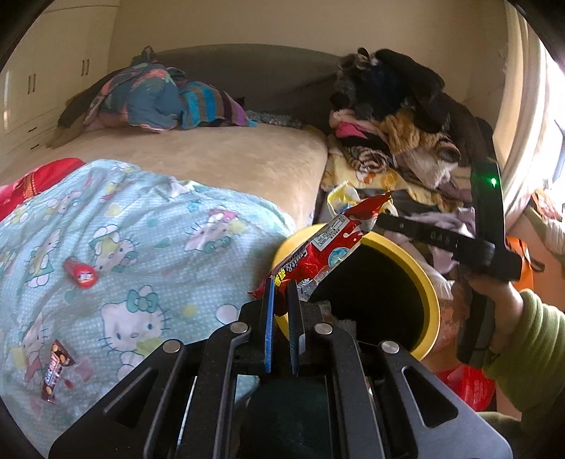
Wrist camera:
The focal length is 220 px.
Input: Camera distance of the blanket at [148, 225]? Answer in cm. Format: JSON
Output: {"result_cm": 31.0}
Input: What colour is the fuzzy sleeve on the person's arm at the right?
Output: Light green
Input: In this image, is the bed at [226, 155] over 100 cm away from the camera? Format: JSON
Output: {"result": false}
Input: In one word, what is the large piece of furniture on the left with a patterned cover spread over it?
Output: Bed
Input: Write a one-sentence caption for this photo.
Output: A gripper holds a shiny wrapper over a round bin beside a bed in a cluttered bedroom.
